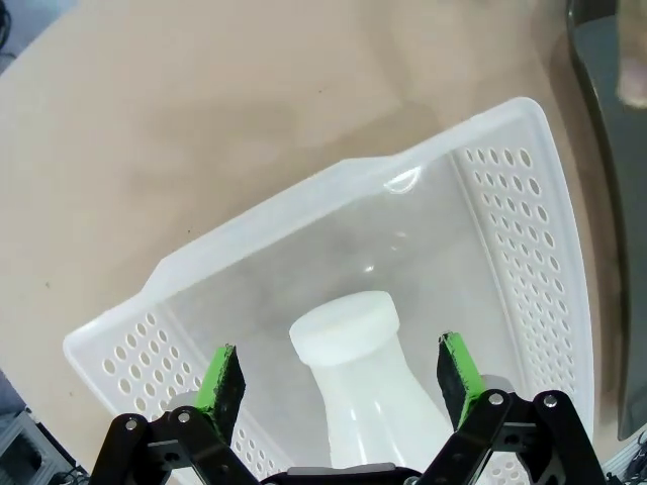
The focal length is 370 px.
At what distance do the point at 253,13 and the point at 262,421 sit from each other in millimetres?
245

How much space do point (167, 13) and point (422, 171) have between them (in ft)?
0.516

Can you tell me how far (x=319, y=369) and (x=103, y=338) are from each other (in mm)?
102

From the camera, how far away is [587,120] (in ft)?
0.575

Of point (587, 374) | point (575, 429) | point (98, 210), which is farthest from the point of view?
point (98, 210)

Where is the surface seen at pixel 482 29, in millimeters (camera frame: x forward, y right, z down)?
(158, 85, -116)

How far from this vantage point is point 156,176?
176 mm

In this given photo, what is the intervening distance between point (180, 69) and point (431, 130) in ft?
0.428

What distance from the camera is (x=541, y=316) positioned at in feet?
0.561

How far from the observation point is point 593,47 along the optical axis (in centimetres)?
15.4

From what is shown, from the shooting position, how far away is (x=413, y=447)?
15.4 centimetres

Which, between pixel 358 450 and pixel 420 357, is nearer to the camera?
pixel 358 450

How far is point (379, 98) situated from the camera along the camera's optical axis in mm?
169

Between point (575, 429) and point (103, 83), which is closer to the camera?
point (575, 429)

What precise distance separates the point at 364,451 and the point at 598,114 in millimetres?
231

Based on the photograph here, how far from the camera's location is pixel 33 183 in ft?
0.563

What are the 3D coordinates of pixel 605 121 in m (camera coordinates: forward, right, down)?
(0.168, 0.173, -0.077)

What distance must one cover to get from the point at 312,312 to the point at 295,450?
12.9cm

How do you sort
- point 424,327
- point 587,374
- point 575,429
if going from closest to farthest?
point 575,429
point 587,374
point 424,327

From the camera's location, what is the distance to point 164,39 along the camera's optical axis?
154 mm

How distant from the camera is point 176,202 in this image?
0.181 m

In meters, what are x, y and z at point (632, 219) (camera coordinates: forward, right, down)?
(0.188, 0.213, -0.019)

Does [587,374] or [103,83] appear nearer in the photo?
[587,374]
